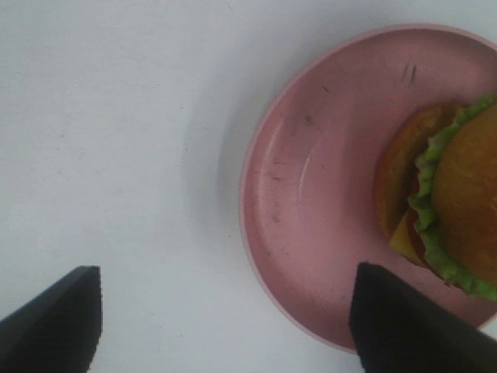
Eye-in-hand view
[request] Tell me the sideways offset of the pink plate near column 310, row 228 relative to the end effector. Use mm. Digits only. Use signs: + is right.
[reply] 56
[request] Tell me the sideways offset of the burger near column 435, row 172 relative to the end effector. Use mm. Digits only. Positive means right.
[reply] 117
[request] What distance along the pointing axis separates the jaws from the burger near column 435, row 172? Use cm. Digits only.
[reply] 11.6
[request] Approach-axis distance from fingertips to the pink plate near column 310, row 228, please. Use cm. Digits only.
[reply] 13.9
